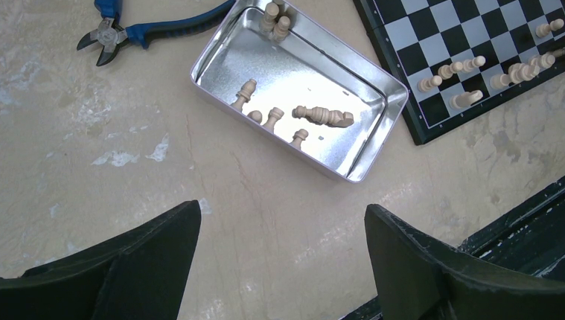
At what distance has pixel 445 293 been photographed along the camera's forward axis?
0.068 m

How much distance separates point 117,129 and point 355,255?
282mm

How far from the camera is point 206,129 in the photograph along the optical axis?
334mm

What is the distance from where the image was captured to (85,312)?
0.227 ft

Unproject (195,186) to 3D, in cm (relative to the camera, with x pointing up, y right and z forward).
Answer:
(-2.7, -8.8, 33.1)

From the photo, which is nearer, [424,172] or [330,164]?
[330,164]

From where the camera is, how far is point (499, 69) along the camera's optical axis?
37.9 centimetres

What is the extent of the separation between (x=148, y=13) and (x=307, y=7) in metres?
0.167

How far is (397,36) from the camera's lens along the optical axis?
356mm

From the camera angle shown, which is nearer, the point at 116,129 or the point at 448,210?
the point at 116,129

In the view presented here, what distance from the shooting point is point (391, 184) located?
1.210 feet

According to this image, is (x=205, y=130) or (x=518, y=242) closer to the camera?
(x=205, y=130)

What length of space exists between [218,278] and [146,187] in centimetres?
11.7

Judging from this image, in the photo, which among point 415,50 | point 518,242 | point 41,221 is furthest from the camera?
point 518,242

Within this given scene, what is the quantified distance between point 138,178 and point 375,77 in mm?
261

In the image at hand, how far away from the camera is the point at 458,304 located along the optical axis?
0.063m

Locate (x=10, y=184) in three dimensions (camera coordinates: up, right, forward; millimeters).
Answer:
(-23, -247, 303)

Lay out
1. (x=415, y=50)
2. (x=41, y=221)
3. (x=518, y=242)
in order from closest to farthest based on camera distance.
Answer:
1. (x=41, y=221)
2. (x=415, y=50)
3. (x=518, y=242)

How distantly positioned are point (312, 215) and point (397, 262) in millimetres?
253

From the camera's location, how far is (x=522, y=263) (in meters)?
0.395

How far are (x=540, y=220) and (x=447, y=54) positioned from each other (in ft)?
0.827

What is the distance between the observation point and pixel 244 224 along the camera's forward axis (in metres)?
0.339

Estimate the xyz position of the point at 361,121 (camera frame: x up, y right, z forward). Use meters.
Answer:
(0.043, 0.090, 0.360)
